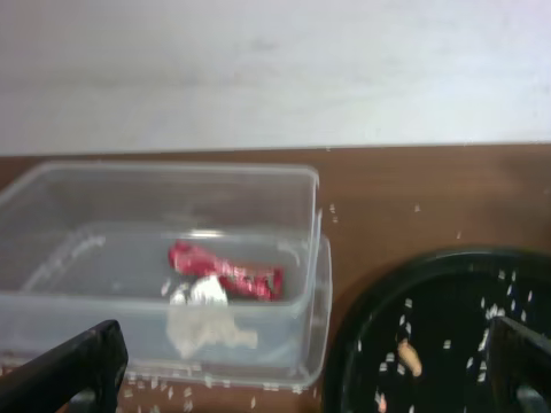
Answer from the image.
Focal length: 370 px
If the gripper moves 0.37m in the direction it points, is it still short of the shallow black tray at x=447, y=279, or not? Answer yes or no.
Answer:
No.
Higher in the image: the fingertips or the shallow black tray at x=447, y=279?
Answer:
The shallow black tray at x=447, y=279.
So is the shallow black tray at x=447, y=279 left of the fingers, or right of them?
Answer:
Right.
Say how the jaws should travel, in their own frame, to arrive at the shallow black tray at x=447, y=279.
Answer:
0.151m right, 0.177m down, 0.259m forward.
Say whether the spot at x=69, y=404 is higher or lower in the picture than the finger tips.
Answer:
Lower.
